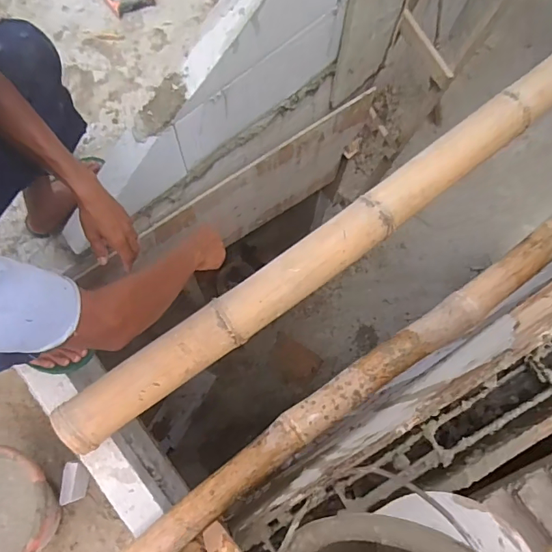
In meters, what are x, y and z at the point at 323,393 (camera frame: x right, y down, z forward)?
(0.087, 0.226, 0.864)

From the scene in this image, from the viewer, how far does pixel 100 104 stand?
1.296m

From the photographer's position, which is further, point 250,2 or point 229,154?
point 229,154

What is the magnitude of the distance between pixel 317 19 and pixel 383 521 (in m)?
1.055

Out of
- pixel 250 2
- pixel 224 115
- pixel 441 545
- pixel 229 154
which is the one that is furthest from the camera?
pixel 229 154

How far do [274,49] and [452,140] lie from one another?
1.375ft

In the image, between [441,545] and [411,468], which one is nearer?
[441,545]

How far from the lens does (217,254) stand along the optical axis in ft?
2.859

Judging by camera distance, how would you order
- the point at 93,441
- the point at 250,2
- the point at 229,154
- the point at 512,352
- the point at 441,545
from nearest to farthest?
the point at 441,545 → the point at 512,352 → the point at 93,441 → the point at 250,2 → the point at 229,154

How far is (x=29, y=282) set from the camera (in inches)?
20.87

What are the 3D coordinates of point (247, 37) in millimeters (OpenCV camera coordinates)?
(-60, -451, 998)

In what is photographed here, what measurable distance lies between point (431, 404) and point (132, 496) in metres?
0.596

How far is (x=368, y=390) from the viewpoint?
0.862 meters

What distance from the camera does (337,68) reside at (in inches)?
51.82

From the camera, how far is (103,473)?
0.854m

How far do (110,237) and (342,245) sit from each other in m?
0.423

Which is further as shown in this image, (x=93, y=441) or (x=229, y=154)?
(x=229, y=154)

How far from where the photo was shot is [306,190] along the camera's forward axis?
1.670 meters

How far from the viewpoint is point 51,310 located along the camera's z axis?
20.93 inches

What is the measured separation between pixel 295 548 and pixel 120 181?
88.5cm

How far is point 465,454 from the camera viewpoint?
0.620 m

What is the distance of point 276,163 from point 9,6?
0.824m

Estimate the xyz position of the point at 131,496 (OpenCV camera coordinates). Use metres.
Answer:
(-0.284, 0.432, 0.849)
